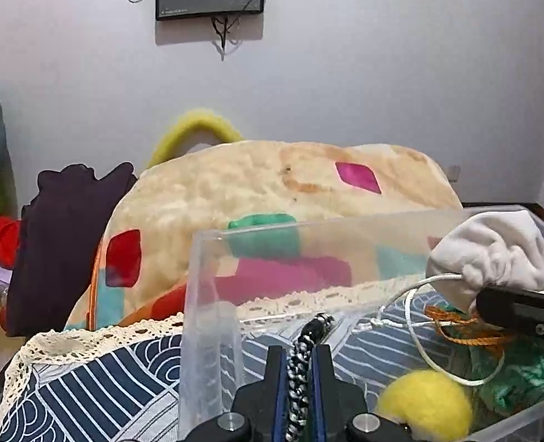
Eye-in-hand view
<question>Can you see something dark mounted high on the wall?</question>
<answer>Yes, you can.</answer>
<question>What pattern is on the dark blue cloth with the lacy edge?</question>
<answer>It has white lines, including stripes and curves.</answer>
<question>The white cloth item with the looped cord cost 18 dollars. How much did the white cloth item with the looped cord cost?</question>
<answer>It cost 18 dollars.</answer>
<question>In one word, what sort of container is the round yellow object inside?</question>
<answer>Box</answer>
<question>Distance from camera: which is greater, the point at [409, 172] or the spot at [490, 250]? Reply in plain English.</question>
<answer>The point at [409, 172], it's more distant.</answer>
